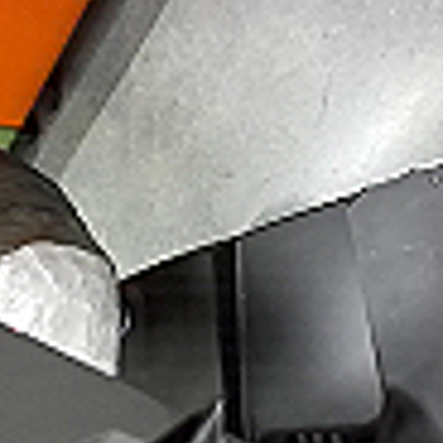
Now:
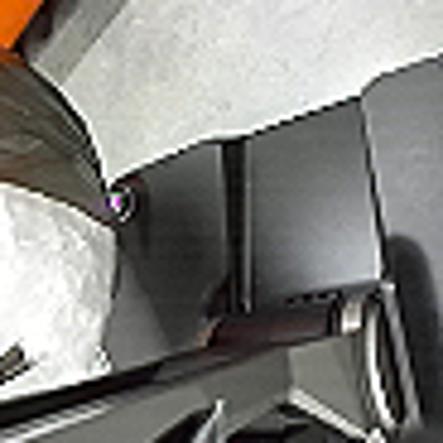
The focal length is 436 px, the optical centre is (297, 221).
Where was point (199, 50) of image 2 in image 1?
[199, 117]
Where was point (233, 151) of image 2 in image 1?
[225, 252]
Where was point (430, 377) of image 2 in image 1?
out of view
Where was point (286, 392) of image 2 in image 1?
out of view
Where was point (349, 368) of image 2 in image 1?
out of view
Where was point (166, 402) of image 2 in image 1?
out of view
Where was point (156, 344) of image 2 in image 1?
out of view
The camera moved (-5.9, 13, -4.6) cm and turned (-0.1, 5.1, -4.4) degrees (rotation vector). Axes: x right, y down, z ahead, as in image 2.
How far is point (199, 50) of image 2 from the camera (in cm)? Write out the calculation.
In image 1: (199, 117)
Lens distortion: small
Corrected for the turn = (199, 117) rotated by (0.1, -5.1, 4.4) degrees = (166, 105)
Shift in y = 105 - 50 = 55 px
Pixels from centre = 105 - 221 = -116 px
Depth = (focal length · move down - pixels from centre · move ahead) / shift = (436 · 13 - (-116) · (-4.6)) / 55 = (5668 - 533.6) / 55 = 5134.4 / 55 = 93.4 cm
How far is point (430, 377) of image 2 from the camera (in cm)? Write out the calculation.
In image 1: out of view, so can't triangulate
Estimated depth ≈ 38.4 cm
